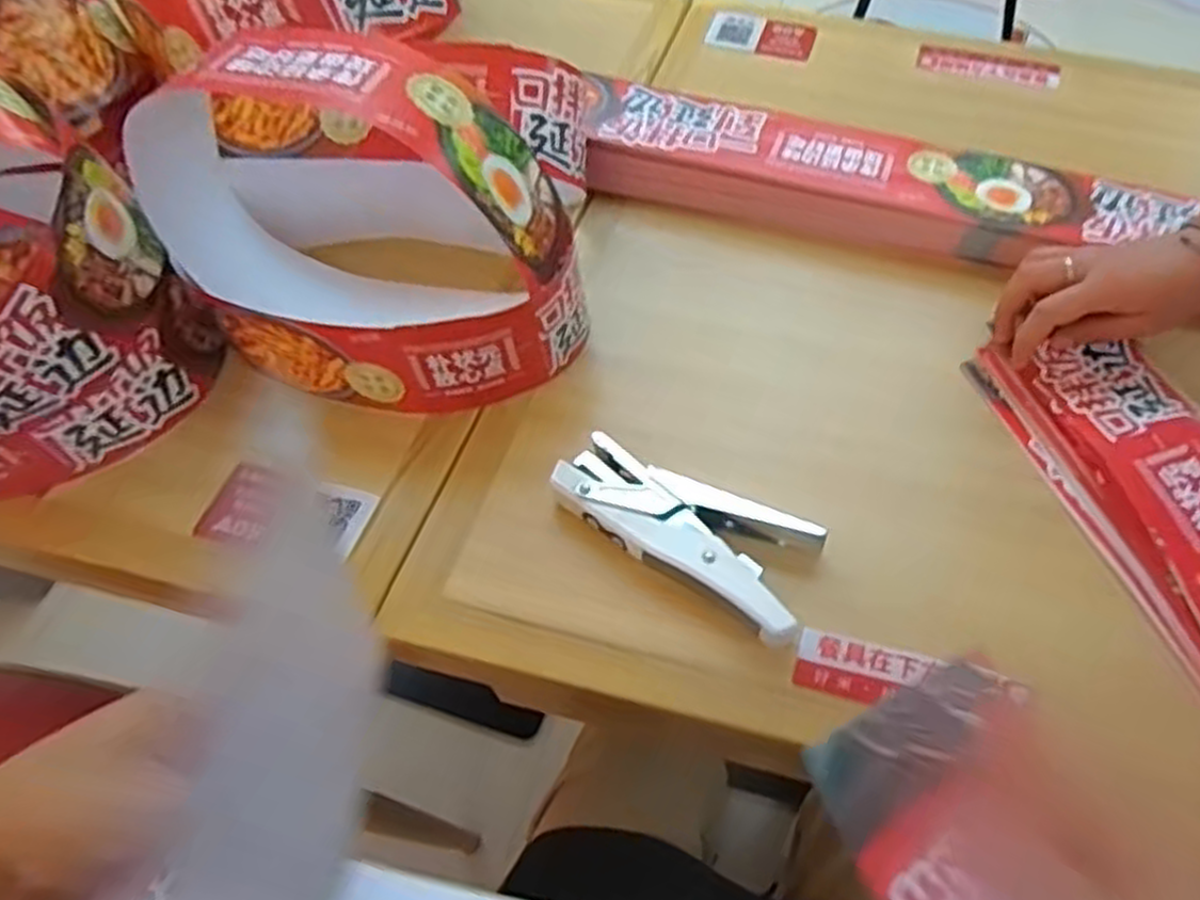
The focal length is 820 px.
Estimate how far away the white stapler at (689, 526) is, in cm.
49.2
